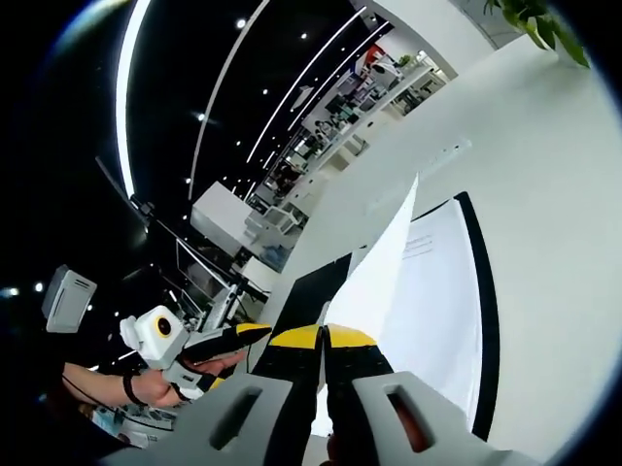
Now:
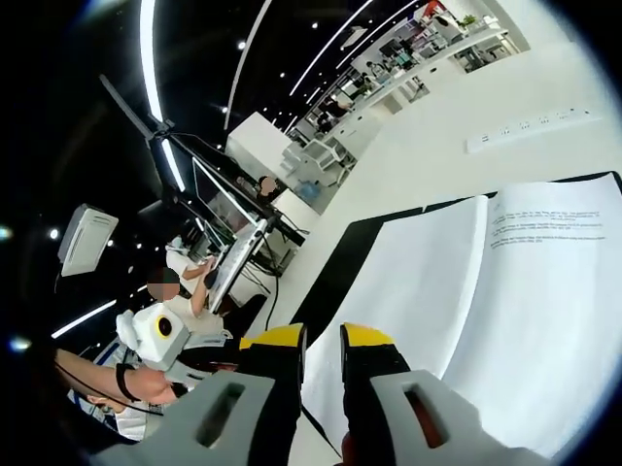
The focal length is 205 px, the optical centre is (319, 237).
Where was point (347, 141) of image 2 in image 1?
[302, 204]
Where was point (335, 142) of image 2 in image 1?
[292, 206]
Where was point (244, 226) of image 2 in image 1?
[219, 292]
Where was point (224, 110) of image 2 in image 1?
[187, 180]
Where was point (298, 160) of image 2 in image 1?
[260, 227]
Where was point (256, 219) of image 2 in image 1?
[228, 284]
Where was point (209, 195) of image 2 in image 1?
[184, 266]
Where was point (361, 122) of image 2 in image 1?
[312, 185]
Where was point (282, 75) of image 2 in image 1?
[238, 143]
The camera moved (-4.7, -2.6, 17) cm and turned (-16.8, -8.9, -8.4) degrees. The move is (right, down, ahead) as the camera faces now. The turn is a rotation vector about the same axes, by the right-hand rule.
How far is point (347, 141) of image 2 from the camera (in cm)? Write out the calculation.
Same point in image 1: (302, 204)
Lens distortion: too large to triangulate
Depth by eye ~ 264.4 cm
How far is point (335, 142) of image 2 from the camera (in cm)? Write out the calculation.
Same point in image 1: (292, 206)
Lens distortion: too large to triangulate
Depth by eye ~ 299.3 cm
